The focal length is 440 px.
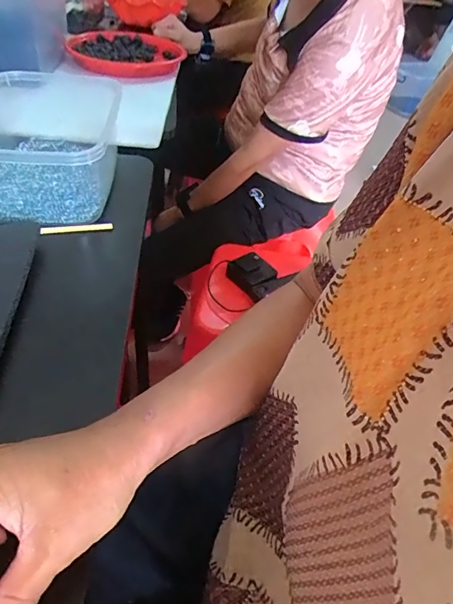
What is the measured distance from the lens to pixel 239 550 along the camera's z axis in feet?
1.045

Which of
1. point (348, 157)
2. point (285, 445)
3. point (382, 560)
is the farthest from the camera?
point (348, 157)

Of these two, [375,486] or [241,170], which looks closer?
[375,486]

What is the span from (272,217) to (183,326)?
56.8cm

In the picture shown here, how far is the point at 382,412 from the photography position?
8.09 inches

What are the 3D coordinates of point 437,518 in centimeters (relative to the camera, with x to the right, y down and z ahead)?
(7.9, 8.1, 16.4)

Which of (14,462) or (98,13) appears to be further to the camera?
(98,13)

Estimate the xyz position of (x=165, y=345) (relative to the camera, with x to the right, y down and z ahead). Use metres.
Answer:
(-0.189, 0.134, 1.350)

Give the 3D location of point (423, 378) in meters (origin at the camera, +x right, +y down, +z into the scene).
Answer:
(0.086, 0.034, 0.192)

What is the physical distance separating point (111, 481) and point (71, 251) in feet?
0.970

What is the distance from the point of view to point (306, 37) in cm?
77.2

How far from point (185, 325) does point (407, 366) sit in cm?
126.1

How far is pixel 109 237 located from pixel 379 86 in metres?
0.644

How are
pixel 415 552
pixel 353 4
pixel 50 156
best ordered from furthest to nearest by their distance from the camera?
pixel 353 4 > pixel 50 156 > pixel 415 552

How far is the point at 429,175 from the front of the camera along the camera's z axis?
8.61 inches

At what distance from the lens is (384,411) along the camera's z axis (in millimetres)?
205

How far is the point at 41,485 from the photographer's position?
212mm

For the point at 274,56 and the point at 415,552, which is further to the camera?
the point at 274,56

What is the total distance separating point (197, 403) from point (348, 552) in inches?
4.52

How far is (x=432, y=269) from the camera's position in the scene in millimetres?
206

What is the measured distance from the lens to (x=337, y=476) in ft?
0.720

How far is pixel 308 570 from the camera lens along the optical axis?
232mm

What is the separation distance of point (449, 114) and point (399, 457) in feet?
0.562
